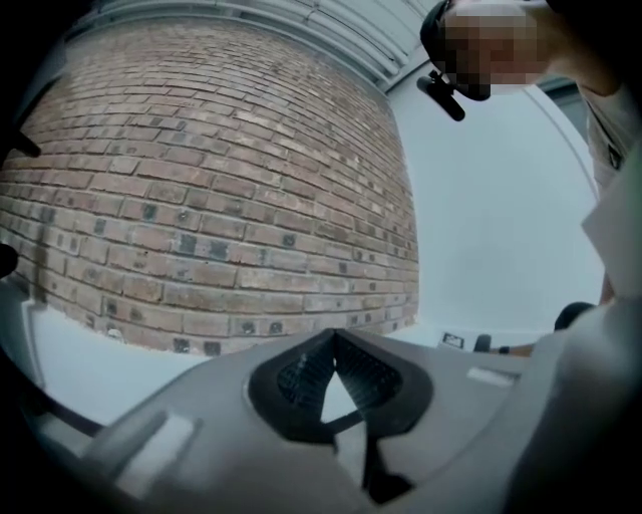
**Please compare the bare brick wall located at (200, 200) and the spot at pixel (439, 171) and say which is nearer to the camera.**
the bare brick wall located at (200, 200)

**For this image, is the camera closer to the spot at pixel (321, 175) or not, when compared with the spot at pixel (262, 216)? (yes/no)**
no

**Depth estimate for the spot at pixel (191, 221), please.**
285 millimeters

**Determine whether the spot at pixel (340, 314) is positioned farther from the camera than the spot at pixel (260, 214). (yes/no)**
yes

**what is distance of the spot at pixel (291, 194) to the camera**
437 millimeters

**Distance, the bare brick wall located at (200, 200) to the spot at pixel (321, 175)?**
393 millimeters

